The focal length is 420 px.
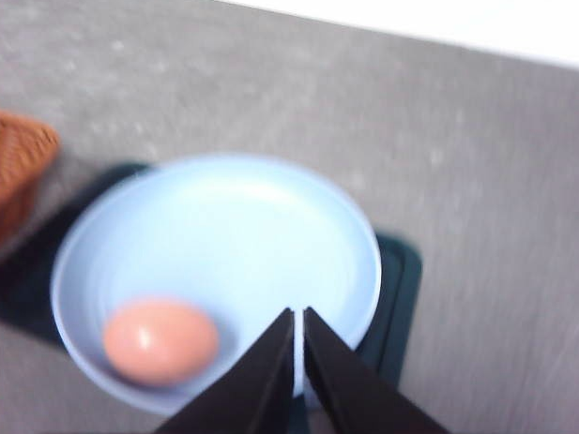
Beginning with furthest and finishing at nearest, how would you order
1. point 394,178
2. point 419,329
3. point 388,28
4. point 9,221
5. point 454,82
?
point 388,28 → point 454,82 → point 394,178 → point 9,221 → point 419,329

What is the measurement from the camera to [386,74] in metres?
0.506

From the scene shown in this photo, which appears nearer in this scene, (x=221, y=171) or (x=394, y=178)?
(x=221, y=171)

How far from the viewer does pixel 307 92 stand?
471mm

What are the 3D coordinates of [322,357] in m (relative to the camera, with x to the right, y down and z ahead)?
(0.007, 0.030, 0.091)

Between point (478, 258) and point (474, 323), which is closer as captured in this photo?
point (474, 323)

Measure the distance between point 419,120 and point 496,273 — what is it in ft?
0.641

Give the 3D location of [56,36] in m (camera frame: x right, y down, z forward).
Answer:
(-0.292, -0.227, 0.540)

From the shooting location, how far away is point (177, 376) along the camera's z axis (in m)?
0.219

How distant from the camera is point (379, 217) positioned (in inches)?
13.44

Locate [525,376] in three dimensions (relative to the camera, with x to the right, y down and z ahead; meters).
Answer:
(0.142, 0.096, 0.254)

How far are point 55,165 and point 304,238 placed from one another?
230 millimetres

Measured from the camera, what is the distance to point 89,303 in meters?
0.261

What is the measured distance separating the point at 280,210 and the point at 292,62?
267 millimetres

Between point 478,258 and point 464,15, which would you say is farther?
point 464,15

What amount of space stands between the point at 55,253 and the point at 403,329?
24.2 cm

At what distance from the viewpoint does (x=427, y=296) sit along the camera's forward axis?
0.291 metres

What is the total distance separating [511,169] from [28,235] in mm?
407

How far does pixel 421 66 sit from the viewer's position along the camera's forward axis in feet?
1.724

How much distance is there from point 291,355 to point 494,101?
0.467 metres

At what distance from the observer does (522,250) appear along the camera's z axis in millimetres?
322

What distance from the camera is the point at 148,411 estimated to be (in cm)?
23.4

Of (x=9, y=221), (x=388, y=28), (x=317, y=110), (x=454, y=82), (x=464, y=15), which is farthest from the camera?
(x=388, y=28)
